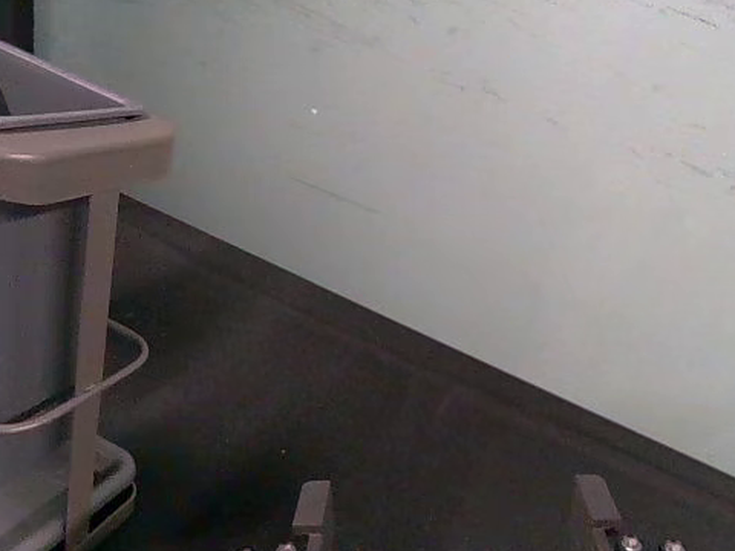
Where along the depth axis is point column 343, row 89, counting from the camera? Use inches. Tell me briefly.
That's 27.1 inches.
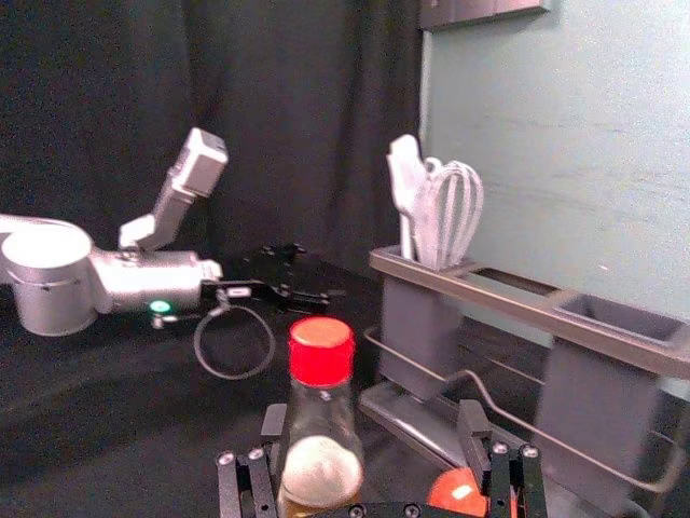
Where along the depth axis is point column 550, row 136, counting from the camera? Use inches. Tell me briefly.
That's 30.0 inches.
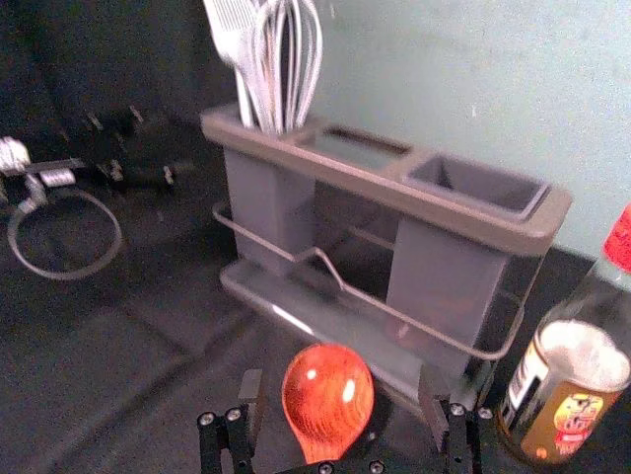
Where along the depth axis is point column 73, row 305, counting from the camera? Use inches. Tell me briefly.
That's 13.3 inches.
